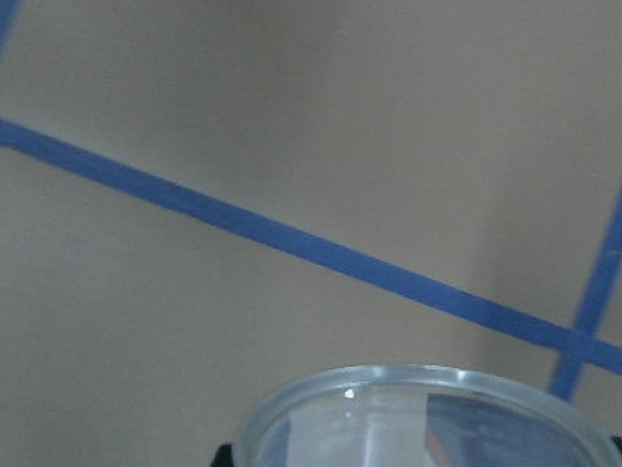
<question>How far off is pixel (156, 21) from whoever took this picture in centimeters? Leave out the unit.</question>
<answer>26.0</answer>
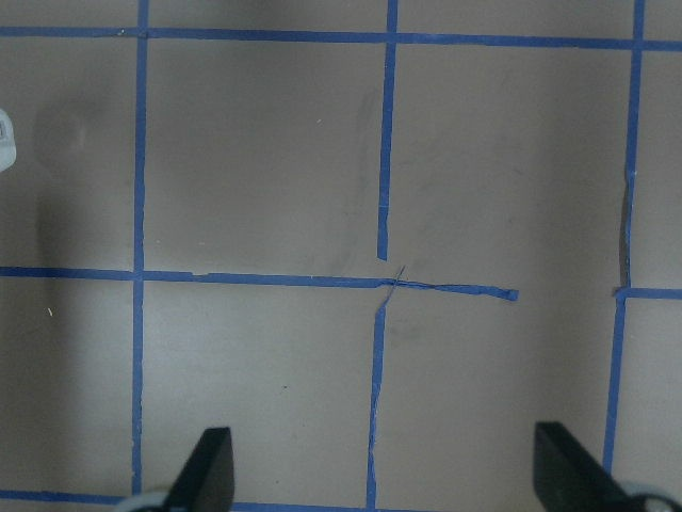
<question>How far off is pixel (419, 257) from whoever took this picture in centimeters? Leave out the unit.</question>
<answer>48.9</answer>
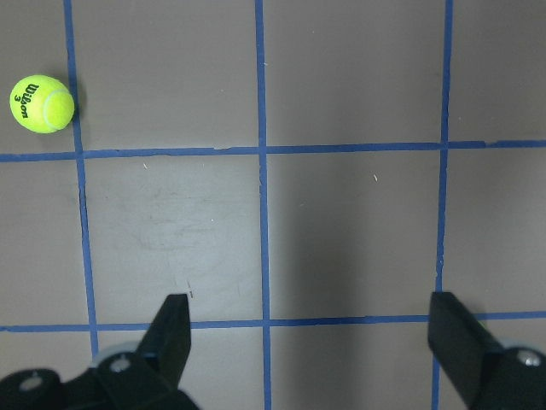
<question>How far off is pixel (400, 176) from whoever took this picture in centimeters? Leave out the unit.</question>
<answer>53.0</answer>
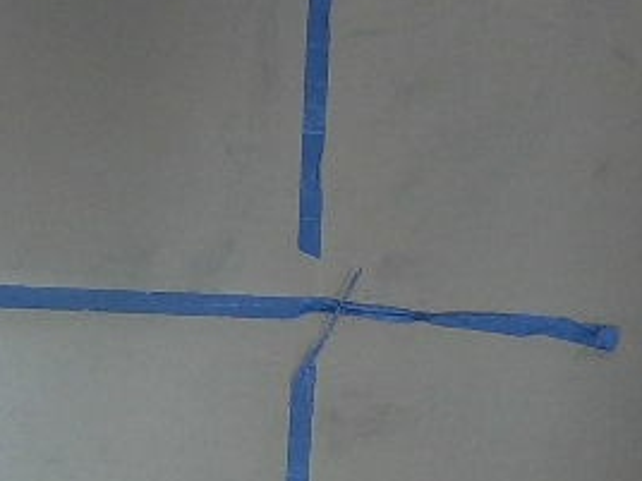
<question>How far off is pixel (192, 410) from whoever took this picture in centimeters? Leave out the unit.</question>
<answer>48.2</answer>
